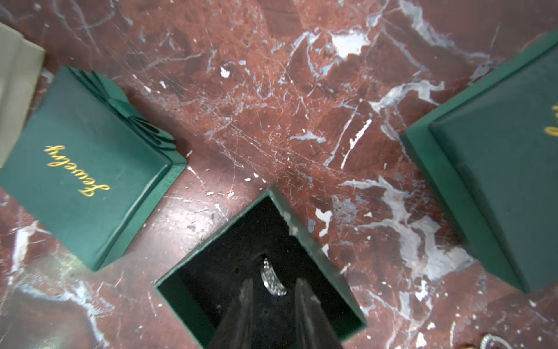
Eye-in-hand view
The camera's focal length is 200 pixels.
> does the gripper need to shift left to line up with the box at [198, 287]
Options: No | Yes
Yes
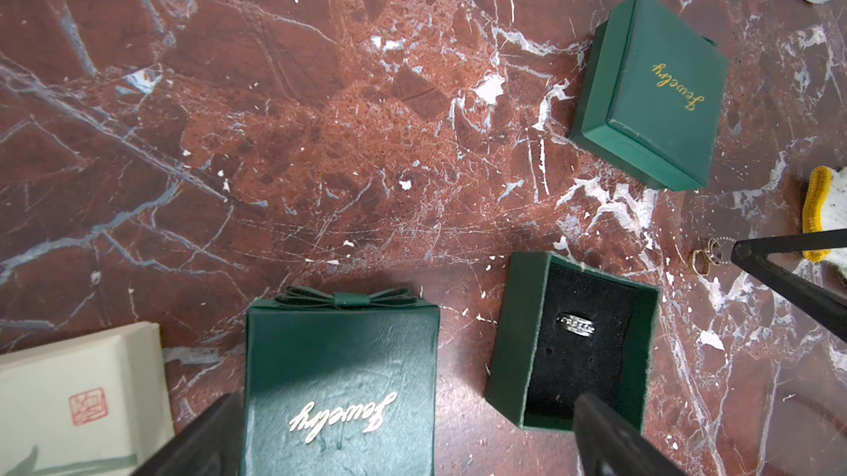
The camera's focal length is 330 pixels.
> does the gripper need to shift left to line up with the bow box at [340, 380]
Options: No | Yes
Yes
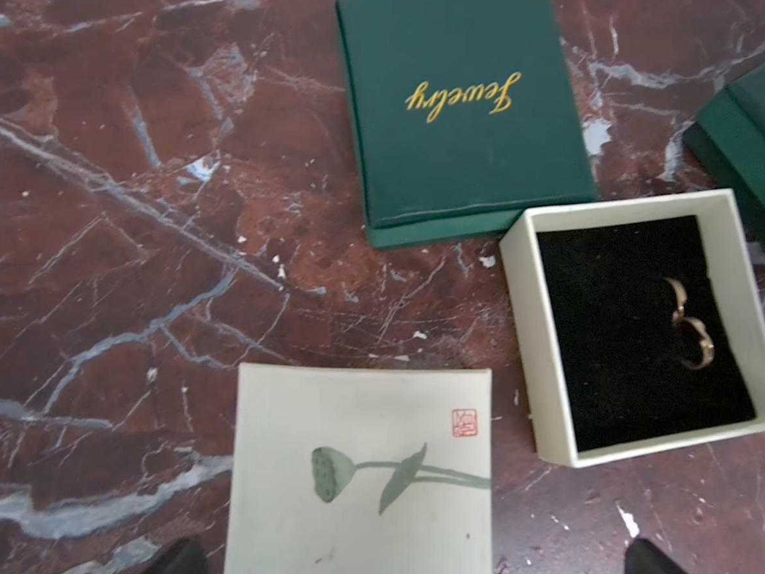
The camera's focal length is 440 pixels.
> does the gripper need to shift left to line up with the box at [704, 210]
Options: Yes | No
No
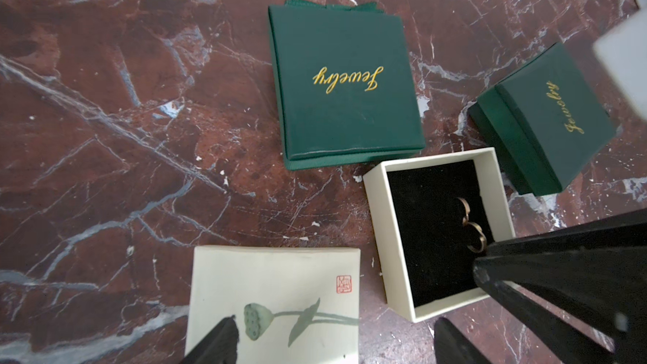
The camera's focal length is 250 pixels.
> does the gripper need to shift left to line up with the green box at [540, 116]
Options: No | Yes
No
